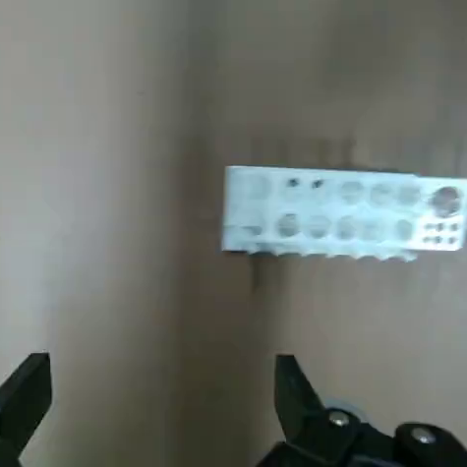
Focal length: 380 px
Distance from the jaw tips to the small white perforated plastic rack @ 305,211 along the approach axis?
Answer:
21.6 cm
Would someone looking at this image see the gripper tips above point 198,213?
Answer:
no
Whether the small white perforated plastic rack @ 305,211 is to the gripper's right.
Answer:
yes
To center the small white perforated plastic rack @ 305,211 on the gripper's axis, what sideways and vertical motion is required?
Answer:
11.8 cm right and 4.7 cm up
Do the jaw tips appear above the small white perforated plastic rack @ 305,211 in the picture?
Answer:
no
